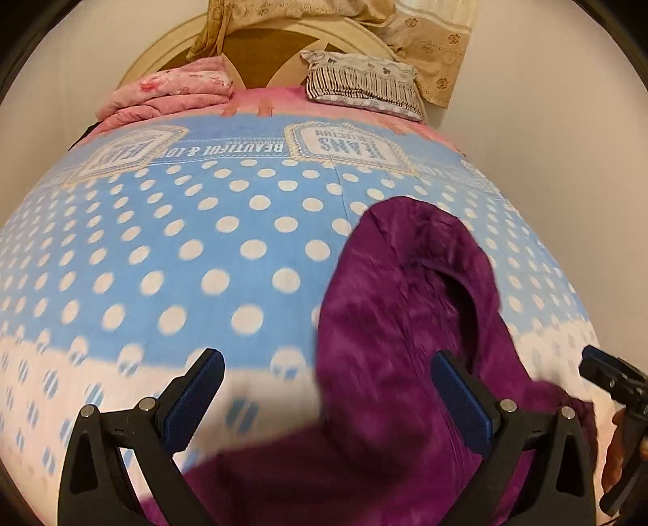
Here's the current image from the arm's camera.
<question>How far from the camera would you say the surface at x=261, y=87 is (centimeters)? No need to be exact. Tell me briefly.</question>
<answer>99 centimeters or so.</answer>
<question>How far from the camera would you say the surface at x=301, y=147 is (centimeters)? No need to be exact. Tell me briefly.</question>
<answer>48 centimeters or so.</answer>
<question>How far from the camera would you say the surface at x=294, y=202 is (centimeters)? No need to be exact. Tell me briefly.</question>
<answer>34 centimeters or so.</answer>
